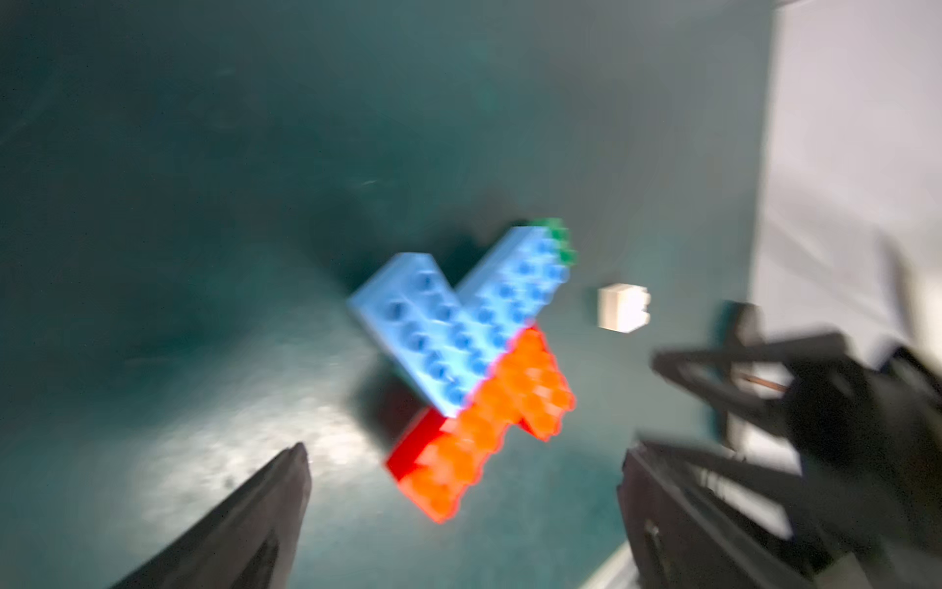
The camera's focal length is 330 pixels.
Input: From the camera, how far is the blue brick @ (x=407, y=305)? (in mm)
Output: roughly 127 millimetres
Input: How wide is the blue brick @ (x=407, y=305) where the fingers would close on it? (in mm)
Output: roughly 33 millimetres
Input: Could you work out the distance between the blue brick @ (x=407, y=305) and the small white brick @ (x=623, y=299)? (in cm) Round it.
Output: roughly 21 centimetres
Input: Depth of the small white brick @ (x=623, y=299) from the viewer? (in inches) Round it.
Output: roughly 11 inches
